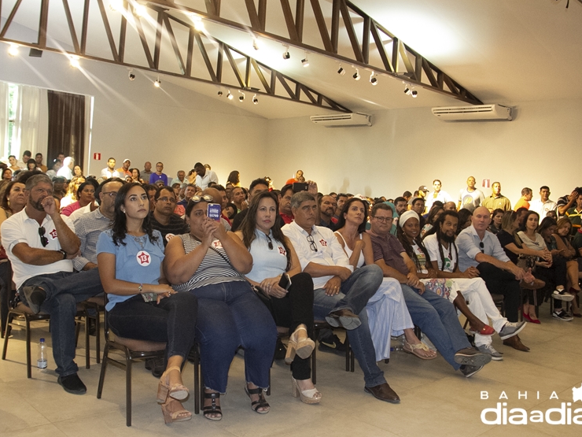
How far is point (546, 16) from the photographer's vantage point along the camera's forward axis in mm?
7594

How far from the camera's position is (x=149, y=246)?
3148mm

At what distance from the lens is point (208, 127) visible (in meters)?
15.6

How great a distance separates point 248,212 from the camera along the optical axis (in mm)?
3463

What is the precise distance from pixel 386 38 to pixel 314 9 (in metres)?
2.10

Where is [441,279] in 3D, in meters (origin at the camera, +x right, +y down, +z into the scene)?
(1.10, 0.45, 4.29)

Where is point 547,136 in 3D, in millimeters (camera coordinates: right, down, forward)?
(4828, -1537, 11125)

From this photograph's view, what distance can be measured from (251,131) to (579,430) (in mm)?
14195

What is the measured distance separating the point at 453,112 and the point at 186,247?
32.6 ft

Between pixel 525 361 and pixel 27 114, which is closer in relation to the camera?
pixel 525 361

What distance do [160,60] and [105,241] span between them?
11.0m

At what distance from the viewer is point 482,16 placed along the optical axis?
795 cm

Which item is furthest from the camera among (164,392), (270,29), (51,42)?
(51,42)

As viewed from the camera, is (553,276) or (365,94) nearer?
(553,276)

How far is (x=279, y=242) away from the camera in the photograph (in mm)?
3490

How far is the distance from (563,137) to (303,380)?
948 cm

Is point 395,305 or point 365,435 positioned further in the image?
point 395,305

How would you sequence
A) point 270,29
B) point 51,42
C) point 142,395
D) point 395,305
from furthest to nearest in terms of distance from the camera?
point 51,42, point 270,29, point 395,305, point 142,395

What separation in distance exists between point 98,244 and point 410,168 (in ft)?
36.5

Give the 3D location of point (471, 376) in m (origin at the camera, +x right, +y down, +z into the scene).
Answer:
(1.17, 1.03, 3.82)

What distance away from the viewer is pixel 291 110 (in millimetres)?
15566

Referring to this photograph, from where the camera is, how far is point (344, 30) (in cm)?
963

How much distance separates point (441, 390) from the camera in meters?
3.51
